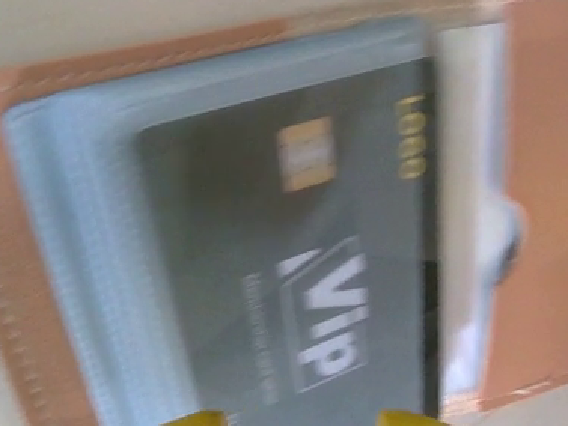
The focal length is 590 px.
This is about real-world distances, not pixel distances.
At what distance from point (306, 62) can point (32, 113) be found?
0.041 m

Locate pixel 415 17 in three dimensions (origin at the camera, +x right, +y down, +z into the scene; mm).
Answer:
(24, -37, 110)

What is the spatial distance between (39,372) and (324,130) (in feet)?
0.208

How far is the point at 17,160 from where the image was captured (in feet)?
0.281

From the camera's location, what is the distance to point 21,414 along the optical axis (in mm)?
103

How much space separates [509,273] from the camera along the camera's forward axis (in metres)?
0.137

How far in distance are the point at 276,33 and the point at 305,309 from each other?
1.94 inches

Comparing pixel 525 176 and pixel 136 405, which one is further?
pixel 525 176

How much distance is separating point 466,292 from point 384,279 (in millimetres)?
28

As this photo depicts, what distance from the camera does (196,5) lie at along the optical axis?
0.312ft

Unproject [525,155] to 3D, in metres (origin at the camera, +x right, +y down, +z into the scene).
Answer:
(0.051, -0.012, 0.125)

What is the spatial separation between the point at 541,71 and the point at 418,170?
36 mm

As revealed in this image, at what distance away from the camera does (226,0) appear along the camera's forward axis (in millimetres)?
97

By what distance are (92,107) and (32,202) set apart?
0.70 inches

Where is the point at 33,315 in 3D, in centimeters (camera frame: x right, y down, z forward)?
(-4.1, 1.7, 9.6)

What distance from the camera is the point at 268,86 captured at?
0.091 metres

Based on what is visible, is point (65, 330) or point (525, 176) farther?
point (525, 176)

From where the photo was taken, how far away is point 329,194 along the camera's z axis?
0.336 feet

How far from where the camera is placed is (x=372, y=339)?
120 millimetres

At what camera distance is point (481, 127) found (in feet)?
0.389
